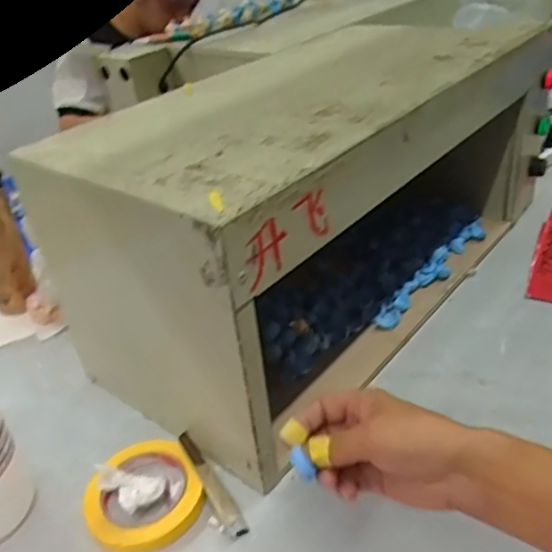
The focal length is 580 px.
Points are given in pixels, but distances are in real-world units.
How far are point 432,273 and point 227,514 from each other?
401 millimetres

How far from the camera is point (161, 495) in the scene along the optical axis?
52.7cm

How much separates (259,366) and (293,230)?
0.112 metres

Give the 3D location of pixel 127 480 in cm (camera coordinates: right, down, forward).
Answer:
(-13.6, 18.8, 53.4)

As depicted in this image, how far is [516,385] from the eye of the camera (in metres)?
0.600

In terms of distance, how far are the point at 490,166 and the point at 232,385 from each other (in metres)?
0.527

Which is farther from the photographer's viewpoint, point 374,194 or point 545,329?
point 545,329

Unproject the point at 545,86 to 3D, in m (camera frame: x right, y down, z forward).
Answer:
(0.365, -0.258, 0.775)

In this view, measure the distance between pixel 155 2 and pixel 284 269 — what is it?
1.035m

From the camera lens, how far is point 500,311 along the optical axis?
2.318 ft

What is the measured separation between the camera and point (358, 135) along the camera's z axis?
1.573 feet

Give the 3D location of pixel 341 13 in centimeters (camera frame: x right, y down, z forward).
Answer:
(11.8, -47.6, 103.8)

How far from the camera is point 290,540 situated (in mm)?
493

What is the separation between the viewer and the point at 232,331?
42.9 cm

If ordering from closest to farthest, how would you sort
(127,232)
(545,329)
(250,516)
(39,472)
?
(127,232), (250,516), (39,472), (545,329)

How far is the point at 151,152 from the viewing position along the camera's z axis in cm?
50.9

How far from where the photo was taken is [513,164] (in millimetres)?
804

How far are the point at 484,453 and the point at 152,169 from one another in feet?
1.089

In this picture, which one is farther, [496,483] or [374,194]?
[374,194]

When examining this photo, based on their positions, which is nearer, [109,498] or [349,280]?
[109,498]

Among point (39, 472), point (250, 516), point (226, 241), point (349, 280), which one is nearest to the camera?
point (226, 241)

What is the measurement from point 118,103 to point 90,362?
42.9 centimetres

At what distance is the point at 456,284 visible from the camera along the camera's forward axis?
0.750 m
